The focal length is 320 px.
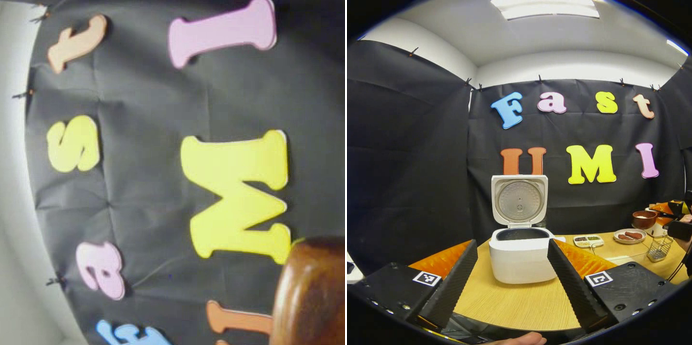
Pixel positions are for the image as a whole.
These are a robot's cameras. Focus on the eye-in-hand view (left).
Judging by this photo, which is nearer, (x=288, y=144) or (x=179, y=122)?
(x=288, y=144)

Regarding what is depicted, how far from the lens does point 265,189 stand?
70.8 centimetres

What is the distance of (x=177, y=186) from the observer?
0.856m

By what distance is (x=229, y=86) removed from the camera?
0.713 meters

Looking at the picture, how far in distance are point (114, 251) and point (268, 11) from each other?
0.925m

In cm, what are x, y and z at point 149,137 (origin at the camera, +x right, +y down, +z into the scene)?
(-7.1, -11.2, 88.0)

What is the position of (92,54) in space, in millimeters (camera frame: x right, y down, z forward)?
(-326, -465, 984)

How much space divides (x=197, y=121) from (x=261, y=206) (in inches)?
11.55

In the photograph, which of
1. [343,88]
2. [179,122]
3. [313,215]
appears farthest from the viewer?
[179,122]

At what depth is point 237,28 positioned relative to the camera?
2.172 feet

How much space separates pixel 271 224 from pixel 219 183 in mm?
176

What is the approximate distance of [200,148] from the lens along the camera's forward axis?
79.1 cm

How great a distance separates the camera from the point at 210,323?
838 millimetres

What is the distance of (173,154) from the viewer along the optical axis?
842 millimetres

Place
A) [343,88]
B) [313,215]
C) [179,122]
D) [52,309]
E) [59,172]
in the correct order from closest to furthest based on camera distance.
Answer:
[343,88], [313,215], [179,122], [59,172], [52,309]

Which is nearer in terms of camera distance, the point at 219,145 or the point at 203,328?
the point at 219,145

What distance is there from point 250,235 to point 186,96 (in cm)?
44.1

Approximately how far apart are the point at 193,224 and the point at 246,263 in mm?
188

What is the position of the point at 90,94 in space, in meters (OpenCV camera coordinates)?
(-0.304, -0.302, 1.006)

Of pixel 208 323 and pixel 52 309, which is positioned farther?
pixel 52 309

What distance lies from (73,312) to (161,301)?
0.547 m

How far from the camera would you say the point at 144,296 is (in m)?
0.982

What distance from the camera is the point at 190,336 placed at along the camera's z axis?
0.871 metres
